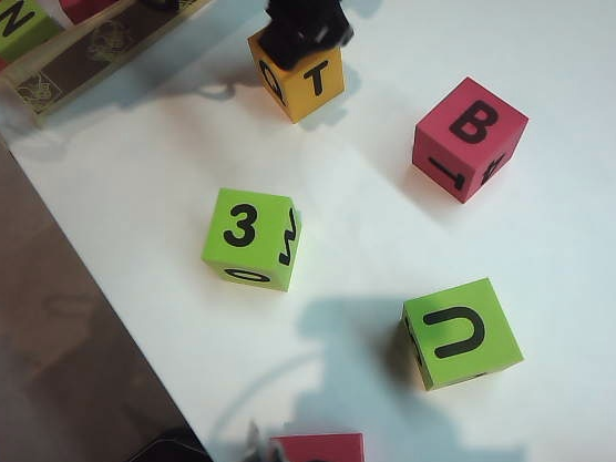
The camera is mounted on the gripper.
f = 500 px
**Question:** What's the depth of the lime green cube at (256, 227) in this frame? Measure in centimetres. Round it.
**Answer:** It's 32 centimetres away.

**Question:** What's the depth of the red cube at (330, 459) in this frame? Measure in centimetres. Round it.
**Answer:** It's 28 centimetres away.

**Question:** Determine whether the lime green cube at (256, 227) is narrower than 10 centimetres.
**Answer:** Yes.

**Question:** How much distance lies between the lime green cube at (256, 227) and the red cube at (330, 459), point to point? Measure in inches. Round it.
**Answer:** It comes to 6 inches.

